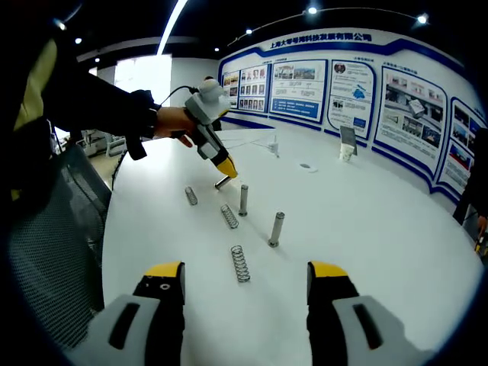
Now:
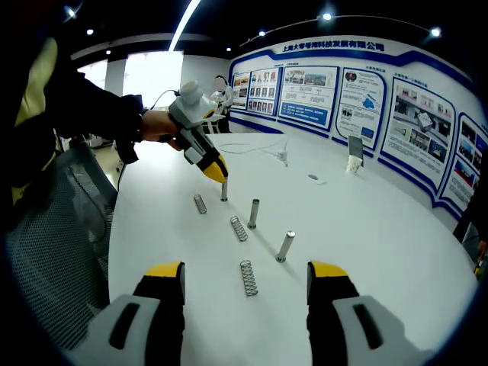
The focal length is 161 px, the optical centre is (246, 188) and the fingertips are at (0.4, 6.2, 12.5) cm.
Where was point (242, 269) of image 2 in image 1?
[233, 255]
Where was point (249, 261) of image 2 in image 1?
[240, 247]
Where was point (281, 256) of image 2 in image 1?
[274, 241]
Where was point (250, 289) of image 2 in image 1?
[242, 275]
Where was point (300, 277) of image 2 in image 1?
[293, 260]
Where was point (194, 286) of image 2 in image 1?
[192, 280]
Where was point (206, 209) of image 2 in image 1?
[197, 200]
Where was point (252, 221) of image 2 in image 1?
[242, 209]
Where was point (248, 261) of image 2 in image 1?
[240, 246]
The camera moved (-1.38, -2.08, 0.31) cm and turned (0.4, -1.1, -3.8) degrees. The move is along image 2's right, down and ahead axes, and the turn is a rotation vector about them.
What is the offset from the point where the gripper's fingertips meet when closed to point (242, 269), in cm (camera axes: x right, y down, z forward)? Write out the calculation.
Match in image 1: (233, 255)
Lens distortion: too large to triangulate
Estimated depth: about 20.1 cm
Right of the camera: about -0.5 cm
Down from the camera: about 11.1 cm
From the fingertips = (right, down, depth) - fingertips = (-0.5, 11.1, 20.1) - (0.4, 6.2, 12.5) = (-0.9, 4.9, 7.6) cm
Would closing now pinch that exact spot? no
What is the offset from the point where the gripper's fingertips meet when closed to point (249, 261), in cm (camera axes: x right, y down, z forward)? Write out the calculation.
Match in image 1: (240, 247)
Lens distortion: too large to triangulate
Estimated depth: about 20.9 cm
Right of the camera: about 0.4 cm
Down from the camera: about 10.3 cm
From the fingertips = (right, down, depth) - fingertips = (0.4, 10.3, 20.9) - (0.4, 6.2, 12.5) = (0.0, 4.1, 8.4) cm
Would closing now pinch that exact spot? no
